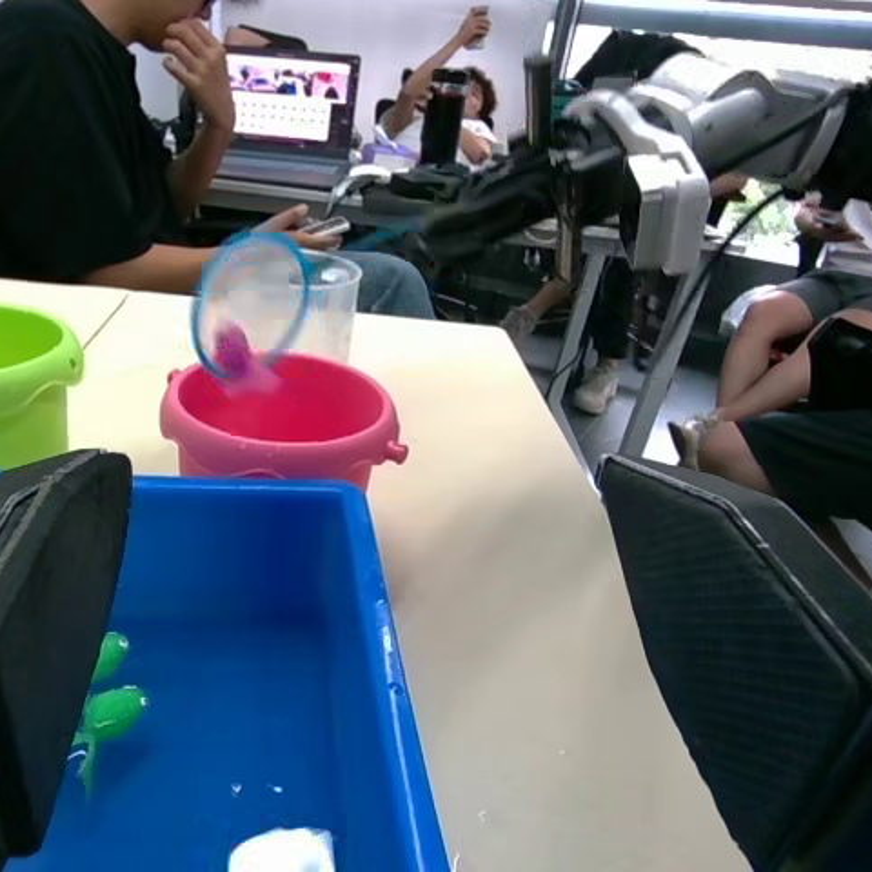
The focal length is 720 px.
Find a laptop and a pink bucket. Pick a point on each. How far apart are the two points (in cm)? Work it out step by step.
Laptop: at (293, 95), depth ≈ 141.2 cm
Pink bucket: at (324, 426), depth ≈ 38.0 cm
Gap in the image plane ≈ 66.6 cm
Depth gap = 141.2 − 38.0 = 103.2 cm
Distance = √(gap in the image plane² + depth gap²) = √(66.6² + 103.2²) = 122.8 cm
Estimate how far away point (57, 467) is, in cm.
8.1
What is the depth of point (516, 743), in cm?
28.9
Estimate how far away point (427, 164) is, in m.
1.382
